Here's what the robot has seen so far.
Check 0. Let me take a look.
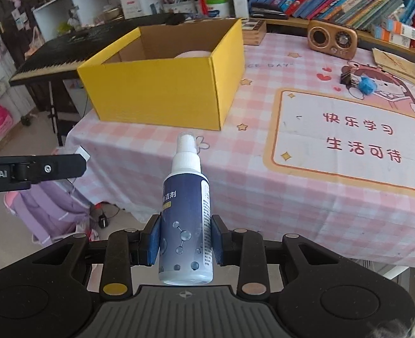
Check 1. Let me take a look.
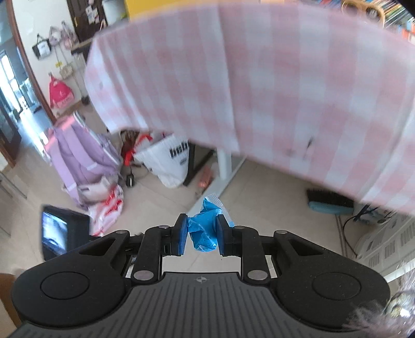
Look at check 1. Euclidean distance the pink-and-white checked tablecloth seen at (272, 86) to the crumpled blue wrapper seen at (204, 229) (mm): 151
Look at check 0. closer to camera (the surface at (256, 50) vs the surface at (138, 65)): surface at (138, 65)
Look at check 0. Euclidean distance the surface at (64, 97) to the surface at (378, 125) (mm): 2027
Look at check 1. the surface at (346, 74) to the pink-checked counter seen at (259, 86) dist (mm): 93
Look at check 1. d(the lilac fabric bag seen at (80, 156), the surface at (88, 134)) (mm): 111
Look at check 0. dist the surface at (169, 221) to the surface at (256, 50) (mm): 561
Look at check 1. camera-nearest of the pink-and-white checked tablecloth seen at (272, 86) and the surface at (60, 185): pink-and-white checked tablecloth seen at (272, 86)
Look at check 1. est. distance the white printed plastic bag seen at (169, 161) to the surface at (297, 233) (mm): 636
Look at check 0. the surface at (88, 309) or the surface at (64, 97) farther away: surface at (64, 97)
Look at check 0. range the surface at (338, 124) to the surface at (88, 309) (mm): 392
